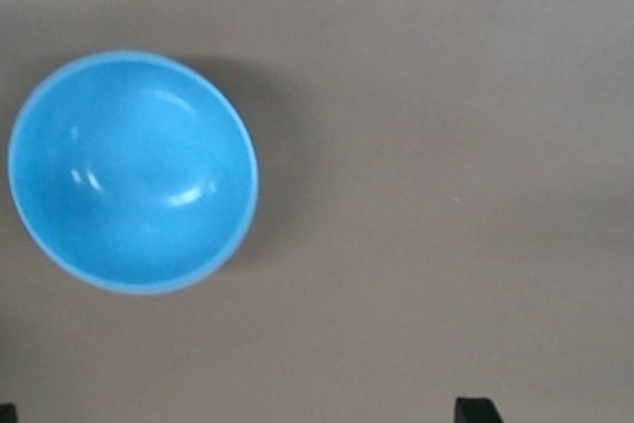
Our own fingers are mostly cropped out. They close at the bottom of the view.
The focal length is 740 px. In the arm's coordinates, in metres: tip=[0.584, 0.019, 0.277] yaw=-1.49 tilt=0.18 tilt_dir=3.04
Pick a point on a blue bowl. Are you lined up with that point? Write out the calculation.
Blue bowl: pixel (131, 162)
Where the gripper would land: (284, 114)
Error right in the image: about -0.092 m
Error up in the image: about -0.027 m
Image right, in the arm's axes = (cos(yaw), sin(yaw)) = (cos(-1.49), sin(-1.49)) = (0.081, -0.997)
Image up, in the arm's axes = (-sin(yaw), cos(yaw)) = (0.997, 0.081)
Move = error right * image right + error up * image up = -0.092 * (0.081, -0.997) + (-0.027) * (0.997, 0.081) = (-0.034, 0.090) m
Target = tip + move = (0.584, 0.019) + (-0.034, 0.090) = (0.550, 0.109) m
Length of the move = sqrt((-0.034)^2 + 0.090^2) = 0.096 m
Lined up (within 0.02 m)? 0.096 >= 0.02, so no
